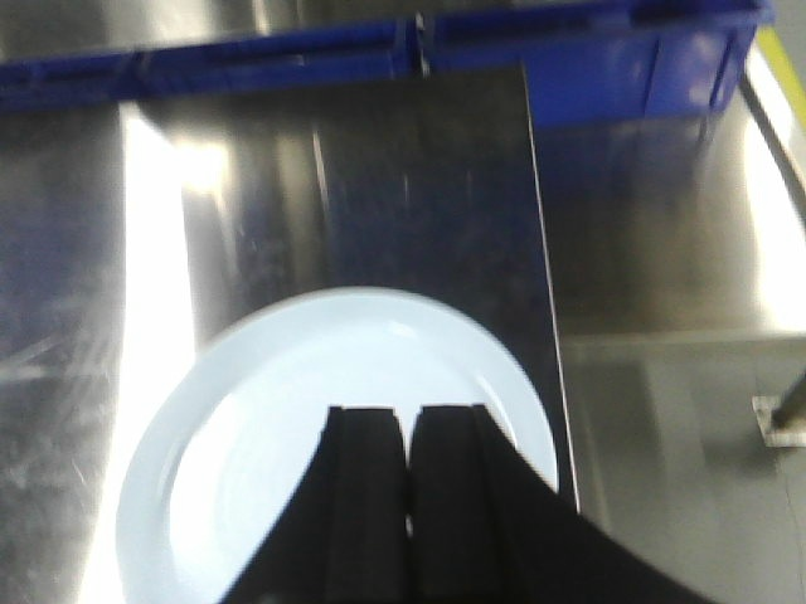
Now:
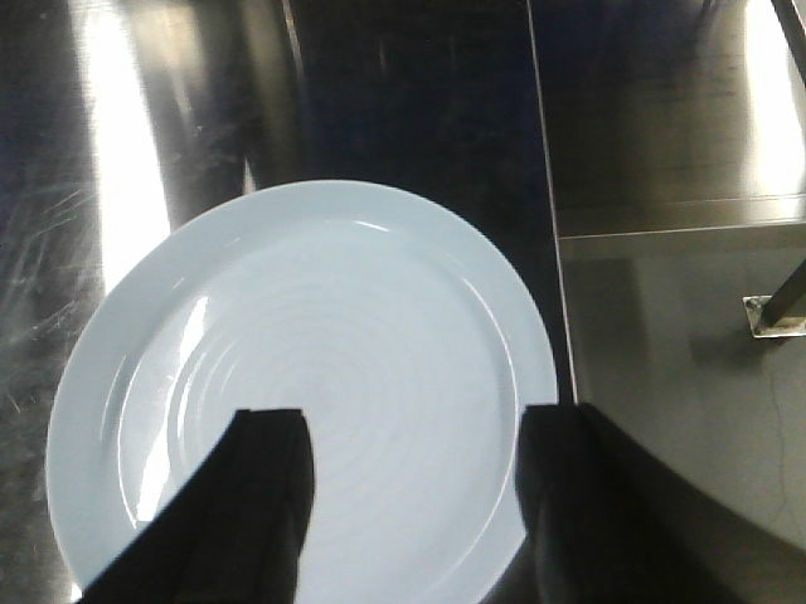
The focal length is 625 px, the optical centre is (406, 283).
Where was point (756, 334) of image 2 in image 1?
[767, 440]
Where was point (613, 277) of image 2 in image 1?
[625, 381]
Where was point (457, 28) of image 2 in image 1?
[472, 164]
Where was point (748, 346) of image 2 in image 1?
[761, 451]
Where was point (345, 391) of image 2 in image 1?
hidden
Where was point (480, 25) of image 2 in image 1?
[491, 163]
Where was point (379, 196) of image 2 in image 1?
[405, 305]
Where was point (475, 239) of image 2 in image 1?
[487, 344]
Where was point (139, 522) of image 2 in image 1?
[190, 589]
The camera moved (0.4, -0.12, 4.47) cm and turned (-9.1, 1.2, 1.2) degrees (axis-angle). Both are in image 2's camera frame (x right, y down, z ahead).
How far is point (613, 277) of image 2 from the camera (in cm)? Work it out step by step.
Match in image 1: (625, 381)
Lens distortion: small
Without the rotation = (625, 381) rotated by (9.1, -1.2, -1.2) degrees = (609, 276)
Shift in x = 609 - 613 = -4 px, too small to triangulate
Depth ≈ 118.4 cm
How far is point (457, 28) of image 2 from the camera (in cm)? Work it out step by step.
Match in image 1: (472, 164)
Lens distortion: small
Without the rotation = (472, 164) rotated by (9.1, -1.2, -1.2) degrees = (458, 56)
Shift in y = 56 - 28 = 28 px
Pixels from centre = 56 - 283 = -227 px
Depth = (focal length · move down - pixels from centre · move ahead) / shift = (625 · (-0.12) - (-227) · 4.47) / 28 = (-75 - (-1014.69)) / 28 = 939.69 / 28 = 33.6 cm
